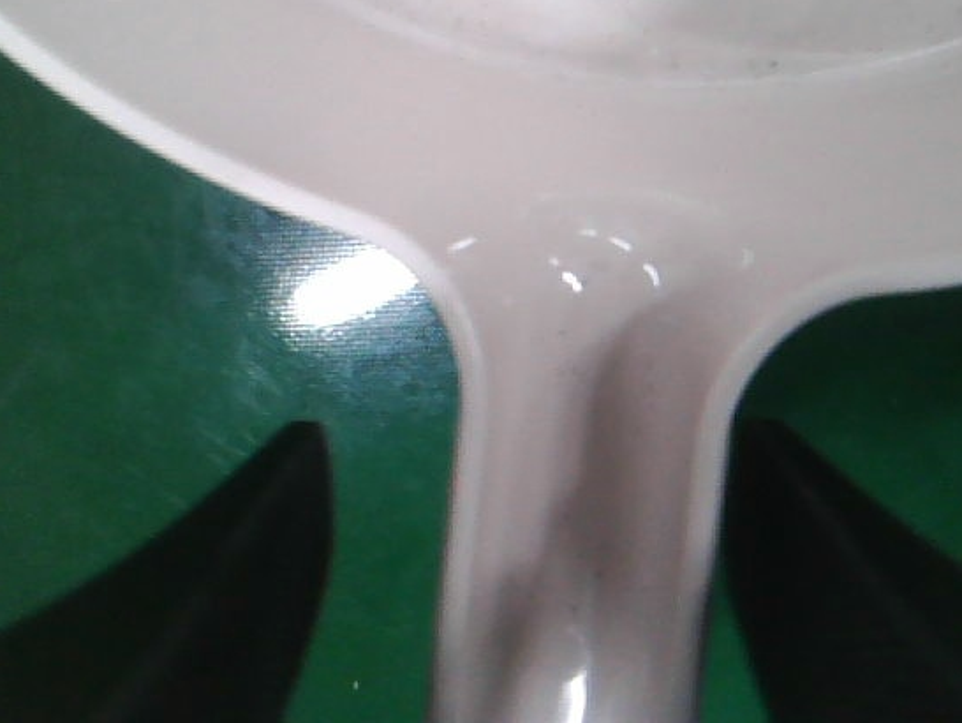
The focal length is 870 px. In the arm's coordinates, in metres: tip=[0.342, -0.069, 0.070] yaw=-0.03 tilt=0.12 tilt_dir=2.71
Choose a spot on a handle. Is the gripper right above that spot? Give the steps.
Handle: at (585, 547)
Where the gripper would land: (535, 478)
Gap right in the image ≈ 0.008 m
Gap up in the image ≈ 0.005 m (measured parallel to the ground, though from here the point appears below the landing spot)
Image right, in the arm's axes = (cos(yaw), sin(yaw)) = (cos(-0.03), sin(-0.03)) = (1.000, -0.030)
Image up, in the arm's axes = (-sin(yaw), cos(yaw)) = (0.030, 1.000)
Move = gap right × image right + gap up × image up = 0.008 × (1.000, -0.030) + 0.005 × (0.030, 1.000) = (0.008, 0.005) m
Goal = tip + move = (0.342, -0.069) + (0.008, 0.005) = (0.350, -0.064) m
Distance to move = √(0.008² + 0.005²) = 0.009 m
Lined up (within 0.02 m)? 0.009 < 0.02, so yes
